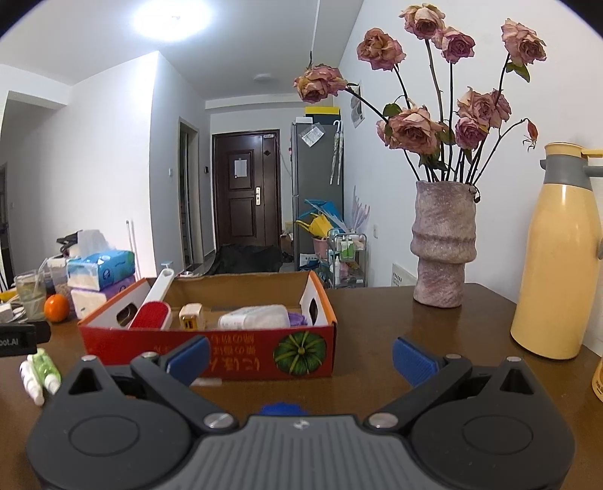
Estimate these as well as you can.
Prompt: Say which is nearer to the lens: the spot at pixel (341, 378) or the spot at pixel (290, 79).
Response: spot at pixel (341, 378)

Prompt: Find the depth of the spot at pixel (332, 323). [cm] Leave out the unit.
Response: 30.2

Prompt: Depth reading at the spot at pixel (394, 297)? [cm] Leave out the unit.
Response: 57.7

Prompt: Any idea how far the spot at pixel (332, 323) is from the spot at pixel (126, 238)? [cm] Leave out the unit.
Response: 294.6

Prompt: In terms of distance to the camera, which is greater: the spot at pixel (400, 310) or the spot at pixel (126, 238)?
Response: spot at pixel (126, 238)

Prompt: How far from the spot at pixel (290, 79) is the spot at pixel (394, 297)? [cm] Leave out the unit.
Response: 398.5

